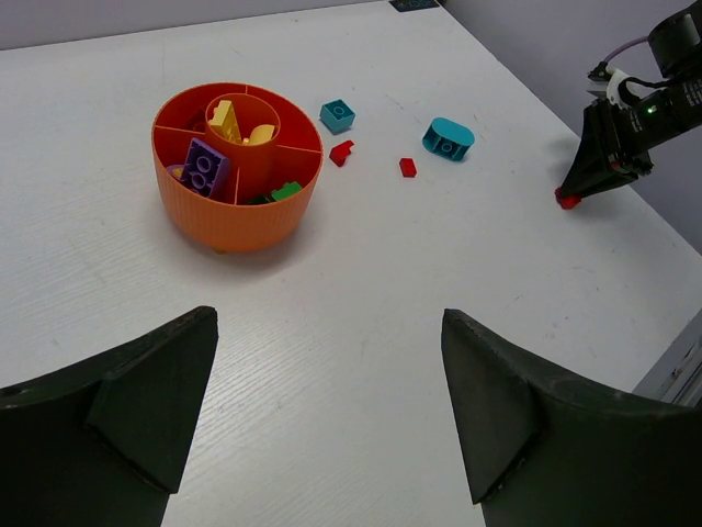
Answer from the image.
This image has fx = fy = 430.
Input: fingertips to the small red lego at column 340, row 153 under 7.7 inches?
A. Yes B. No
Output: B
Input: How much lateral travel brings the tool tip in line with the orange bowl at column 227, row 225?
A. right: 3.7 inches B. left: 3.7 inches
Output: B
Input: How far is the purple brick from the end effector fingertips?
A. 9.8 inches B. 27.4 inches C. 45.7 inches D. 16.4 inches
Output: A
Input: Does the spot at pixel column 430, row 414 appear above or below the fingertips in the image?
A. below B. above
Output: A
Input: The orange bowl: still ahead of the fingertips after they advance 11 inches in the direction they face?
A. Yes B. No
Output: B
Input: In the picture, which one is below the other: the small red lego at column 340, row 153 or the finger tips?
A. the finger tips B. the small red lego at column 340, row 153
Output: A
